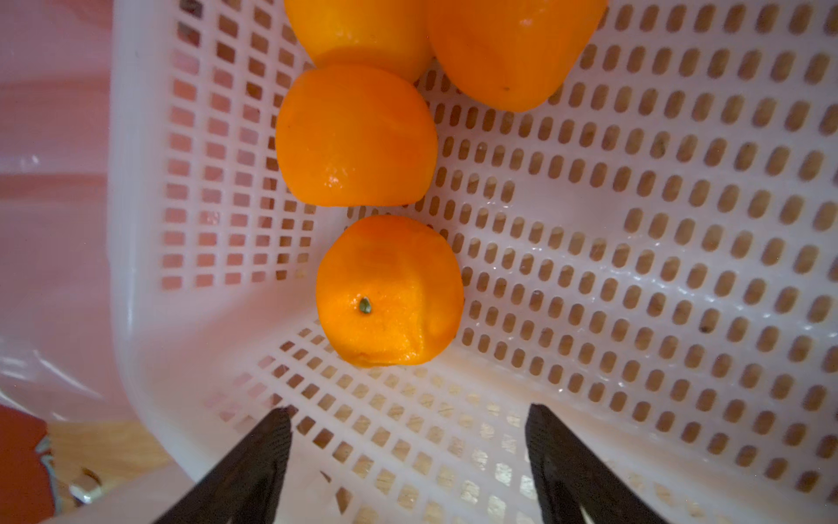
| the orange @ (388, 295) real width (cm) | 7.3 |
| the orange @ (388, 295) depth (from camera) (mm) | 129 |
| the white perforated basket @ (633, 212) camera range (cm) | 13.5 |
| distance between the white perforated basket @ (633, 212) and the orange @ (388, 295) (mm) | 117 |
